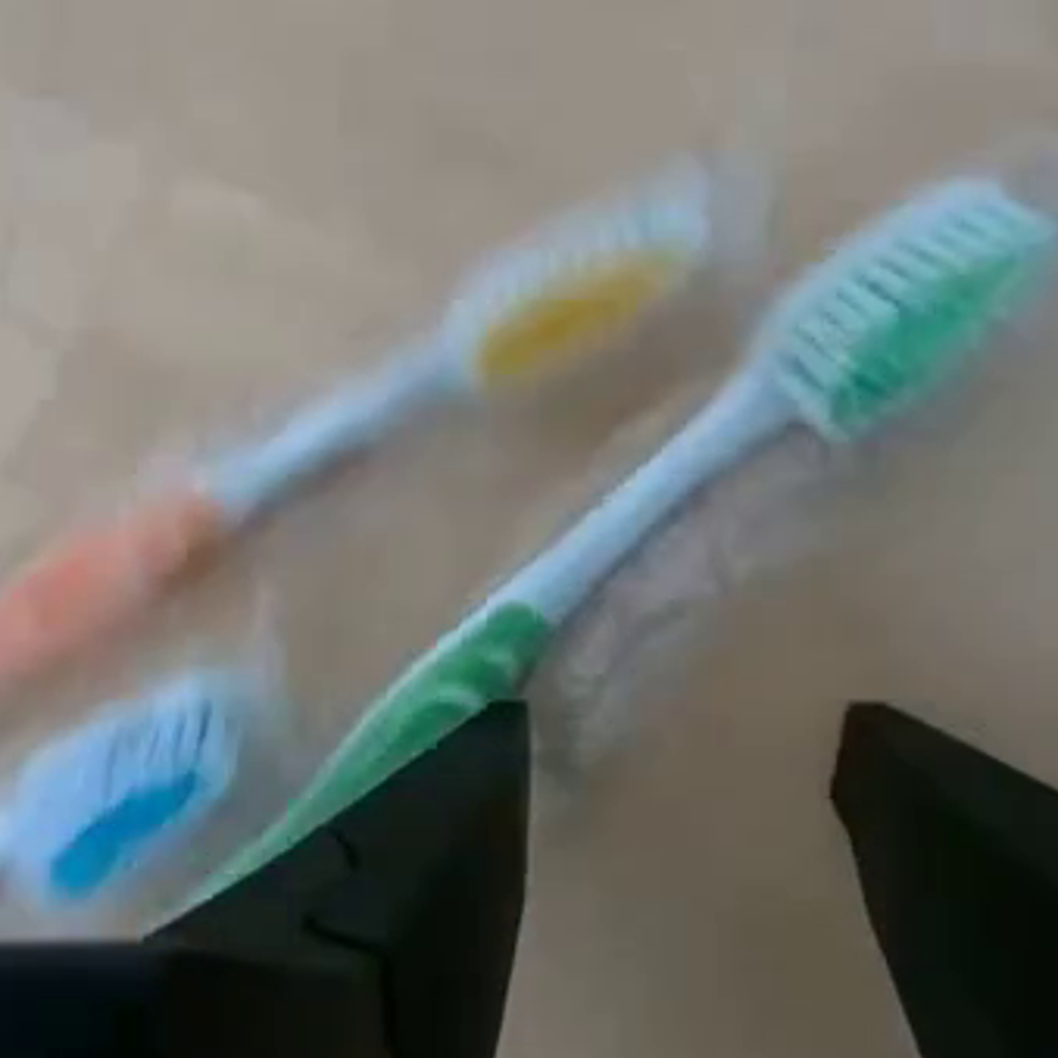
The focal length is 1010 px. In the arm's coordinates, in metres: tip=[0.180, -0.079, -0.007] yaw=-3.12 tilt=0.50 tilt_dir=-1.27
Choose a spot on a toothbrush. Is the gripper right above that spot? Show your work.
Toothbrush: at (563, 291)
Going straight down, the gripper lands at: (691, 736)
Offset right in the picture ≈ -0.015 m
Offset up in the picture ≈ 0.053 m
Picture right, in the arm's axes = (cos(yaw), sin(yaw)) = (cos(-3.12), sin(-3.12)) = (-1.000, -0.022)
Picture up, in the arm's axes = (-sin(yaw), cos(yaw)) = (0.022, -1.000)
Move = offset right · picture right + offset up · picture up = -0.015 · (-1.000, -0.022) + 0.053 · (0.022, -1.000) = (0.016, -0.053) m
Target = tip + move = (0.180, -0.079) + (0.016, -0.053) = (0.196, -0.132) m
Distance to move = √(0.016² + (-0.053)²) = 0.055 m
Lined up (within 0.02 m)? 0.055 ≥ 0.02, so no
